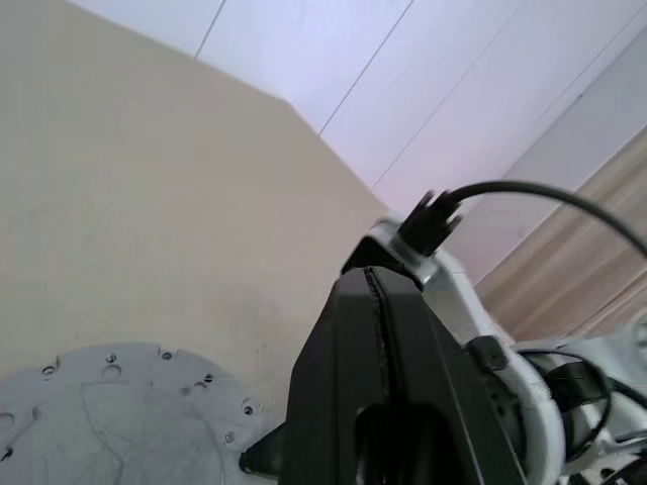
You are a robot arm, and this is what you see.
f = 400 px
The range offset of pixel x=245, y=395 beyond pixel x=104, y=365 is 38 mm.
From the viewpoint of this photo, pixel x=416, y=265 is 183 mm away.
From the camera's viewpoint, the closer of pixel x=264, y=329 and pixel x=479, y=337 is pixel x=479, y=337.
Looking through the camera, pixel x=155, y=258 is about 279 mm away.
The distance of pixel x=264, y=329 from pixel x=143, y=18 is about 575 mm.
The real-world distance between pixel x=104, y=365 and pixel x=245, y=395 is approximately 77 mm.
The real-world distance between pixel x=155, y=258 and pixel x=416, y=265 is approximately 189 mm.
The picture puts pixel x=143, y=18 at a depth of 604 mm.
